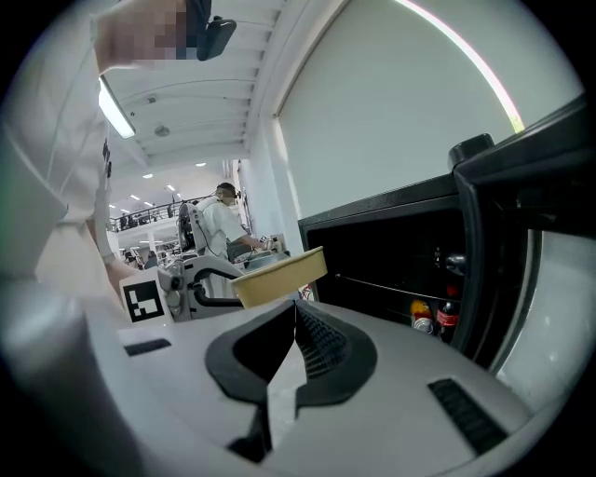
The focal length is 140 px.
| the spot at pixel (385, 117) vs the spot at pixel (191, 129) closest | the spot at pixel (385, 117) |
| direct distance the spot at pixel (191, 129)–the spot at pixel (383, 208) | 3.02 m |
| measured distance the spot at pixel (232, 139) to the spot at pixel (257, 149) | 0.90 m |
| the spot at pixel (257, 149) depth value | 2.10 m |
| the spot at pixel (232, 139)/the spot at pixel (291, 165) farther from lens | the spot at pixel (232, 139) |
